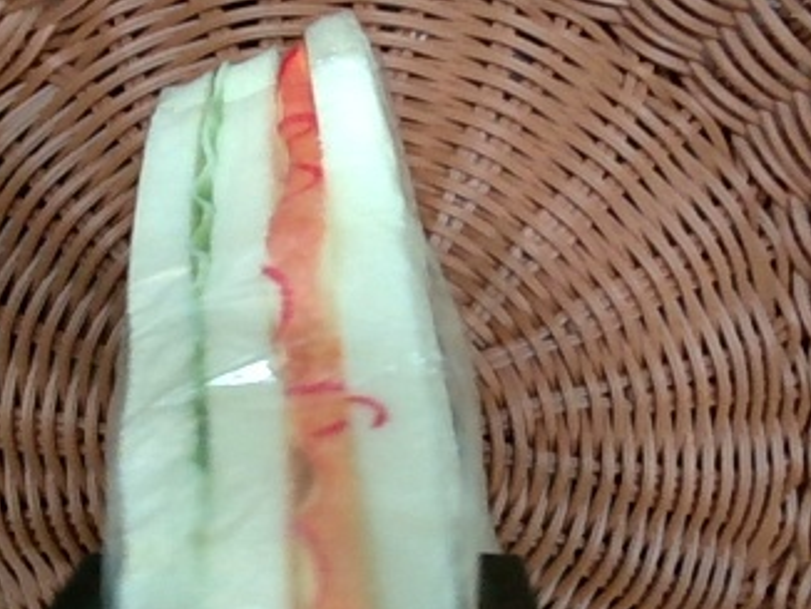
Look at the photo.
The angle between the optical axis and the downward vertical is 10 deg.
